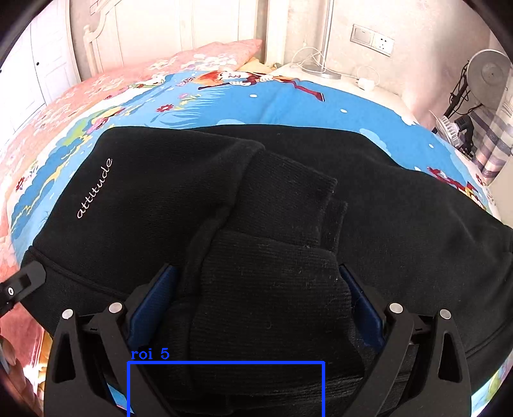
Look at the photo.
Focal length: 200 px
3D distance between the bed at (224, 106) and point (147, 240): 244 mm
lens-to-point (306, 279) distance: 87 mm
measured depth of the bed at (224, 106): 273 mm
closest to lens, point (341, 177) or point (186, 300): Point (186, 300)
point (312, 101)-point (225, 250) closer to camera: Point (225, 250)
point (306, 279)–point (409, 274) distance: 97 mm
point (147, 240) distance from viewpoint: 112 mm
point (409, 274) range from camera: 112 mm
